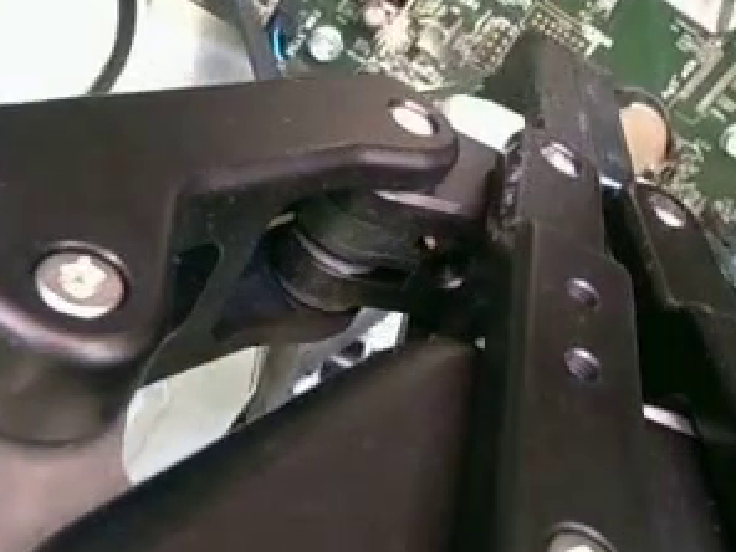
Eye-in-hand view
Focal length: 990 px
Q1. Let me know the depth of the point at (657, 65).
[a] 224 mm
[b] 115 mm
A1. a

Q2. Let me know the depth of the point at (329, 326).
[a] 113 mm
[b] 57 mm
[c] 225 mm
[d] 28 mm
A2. a

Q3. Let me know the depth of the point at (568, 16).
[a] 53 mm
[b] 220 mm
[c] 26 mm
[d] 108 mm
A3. b

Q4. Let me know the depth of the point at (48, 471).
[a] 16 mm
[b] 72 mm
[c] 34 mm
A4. b

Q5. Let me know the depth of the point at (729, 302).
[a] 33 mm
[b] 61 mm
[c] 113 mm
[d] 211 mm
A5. c

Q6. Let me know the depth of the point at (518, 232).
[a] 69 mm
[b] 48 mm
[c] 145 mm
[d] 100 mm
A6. d

